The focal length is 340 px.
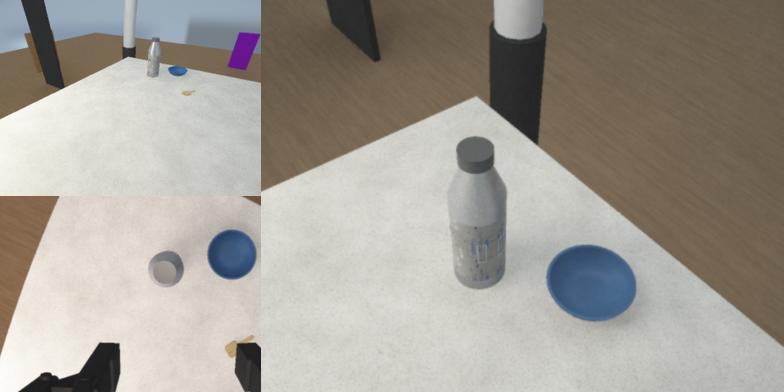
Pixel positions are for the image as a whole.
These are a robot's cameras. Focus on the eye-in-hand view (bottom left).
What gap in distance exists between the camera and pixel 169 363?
2.016 feet

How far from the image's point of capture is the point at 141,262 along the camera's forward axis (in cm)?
59.6

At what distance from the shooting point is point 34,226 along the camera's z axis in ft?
4.969

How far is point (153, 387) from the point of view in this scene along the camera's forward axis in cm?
62.6

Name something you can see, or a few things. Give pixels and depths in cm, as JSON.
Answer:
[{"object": "bowl", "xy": [231, 254], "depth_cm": 56.8}, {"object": "key", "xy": [232, 346], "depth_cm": 59.0}, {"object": "bottle", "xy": [166, 268], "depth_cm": 43.3}]
